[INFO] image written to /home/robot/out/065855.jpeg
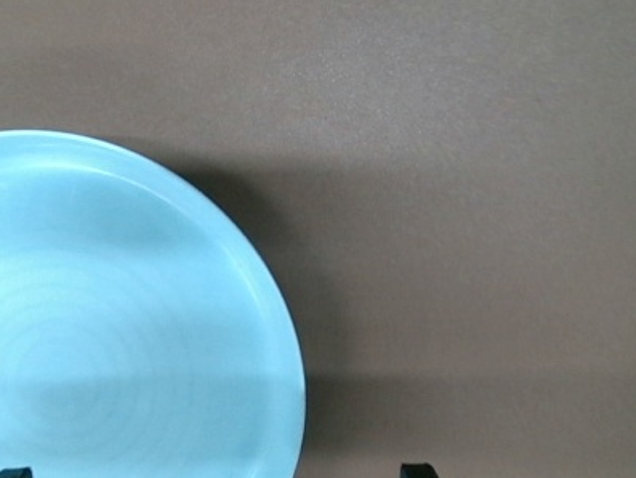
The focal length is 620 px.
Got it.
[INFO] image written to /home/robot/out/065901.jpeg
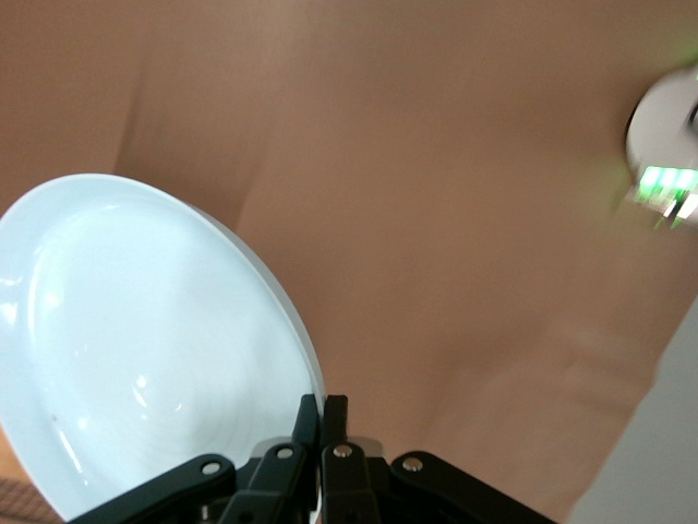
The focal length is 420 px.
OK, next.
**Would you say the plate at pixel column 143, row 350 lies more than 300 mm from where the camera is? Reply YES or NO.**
NO

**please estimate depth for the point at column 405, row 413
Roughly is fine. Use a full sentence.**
Along the camera's viewing axis, the point at column 405, row 413 is 701 mm out.

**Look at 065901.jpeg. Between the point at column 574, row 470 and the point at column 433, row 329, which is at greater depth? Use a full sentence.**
Between the point at column 574, row 470 and the point at column 433, row 329, the object deeper in the scene is the point at column 574, row 470.

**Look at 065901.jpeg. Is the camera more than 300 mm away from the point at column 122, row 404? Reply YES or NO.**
NO

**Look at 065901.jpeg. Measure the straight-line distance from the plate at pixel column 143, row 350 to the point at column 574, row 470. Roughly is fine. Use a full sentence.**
The direct distance between the plate at pixel column 143, row 350 and the point at column 574, row 470 works out to 833 mm.

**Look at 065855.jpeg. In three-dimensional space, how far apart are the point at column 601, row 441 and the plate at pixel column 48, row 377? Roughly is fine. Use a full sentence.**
The real-world distance between the point at column 601, row 441 and the plate at pixel column 48, row 377 is approximately 213 mm.

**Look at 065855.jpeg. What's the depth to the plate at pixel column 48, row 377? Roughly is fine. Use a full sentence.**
Seen from the camera, the plate at pixel column 48, row 377 lies at a depth of 230 mm.

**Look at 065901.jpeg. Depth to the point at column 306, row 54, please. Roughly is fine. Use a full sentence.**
From the lens, the point at column 306, row 54 is about 536 mm away.

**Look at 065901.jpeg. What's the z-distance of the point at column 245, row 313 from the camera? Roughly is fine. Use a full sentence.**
The distance between the lens and the point at column 245, row 313 is 188 mm.

